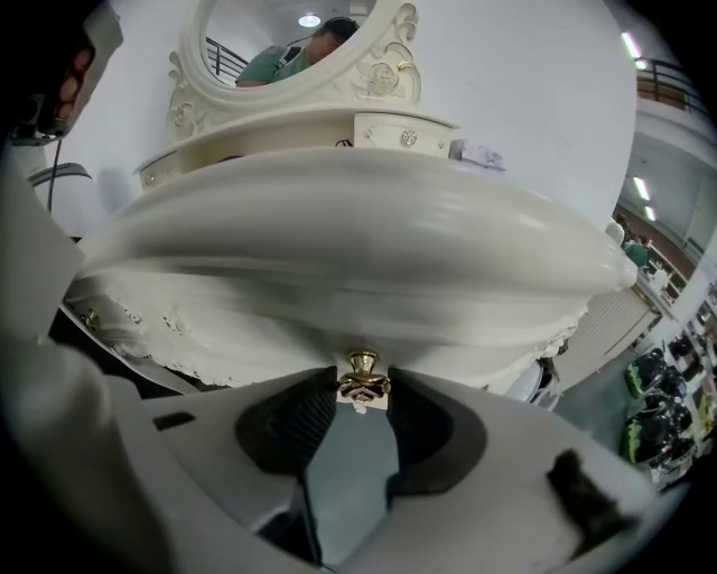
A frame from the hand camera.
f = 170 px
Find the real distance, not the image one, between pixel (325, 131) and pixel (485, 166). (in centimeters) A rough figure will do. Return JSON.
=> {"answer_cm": 31}
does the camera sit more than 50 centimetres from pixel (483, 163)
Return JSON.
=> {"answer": false}
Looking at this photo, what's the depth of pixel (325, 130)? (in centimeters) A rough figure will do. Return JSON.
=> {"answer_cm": 26}
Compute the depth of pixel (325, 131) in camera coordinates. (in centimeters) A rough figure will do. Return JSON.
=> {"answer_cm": 26}
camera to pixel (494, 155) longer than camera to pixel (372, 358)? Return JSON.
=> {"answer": true}
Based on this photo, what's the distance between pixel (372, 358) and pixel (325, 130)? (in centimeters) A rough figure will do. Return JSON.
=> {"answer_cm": 40}
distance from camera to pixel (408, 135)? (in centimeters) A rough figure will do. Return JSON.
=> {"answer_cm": 22}
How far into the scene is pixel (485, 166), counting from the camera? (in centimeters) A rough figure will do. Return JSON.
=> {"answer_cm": 23}
